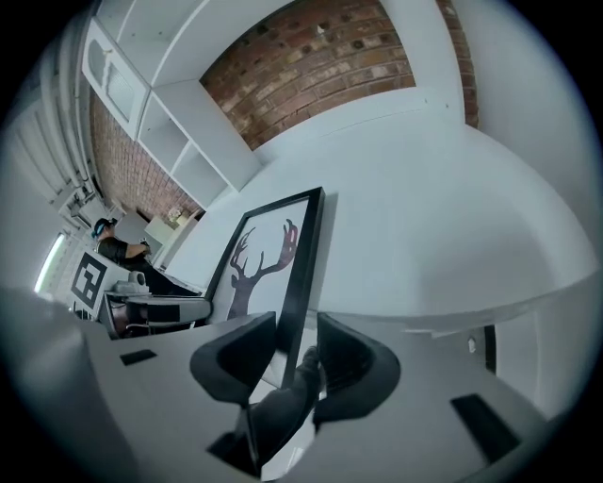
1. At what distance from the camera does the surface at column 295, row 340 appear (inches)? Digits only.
3.8
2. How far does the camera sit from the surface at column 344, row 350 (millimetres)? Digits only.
64
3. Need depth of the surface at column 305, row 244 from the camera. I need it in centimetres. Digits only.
13.8
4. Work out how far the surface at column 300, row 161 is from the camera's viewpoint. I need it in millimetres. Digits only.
366
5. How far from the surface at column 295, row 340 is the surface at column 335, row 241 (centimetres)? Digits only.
10.2
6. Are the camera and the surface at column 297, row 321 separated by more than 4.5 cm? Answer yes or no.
yes
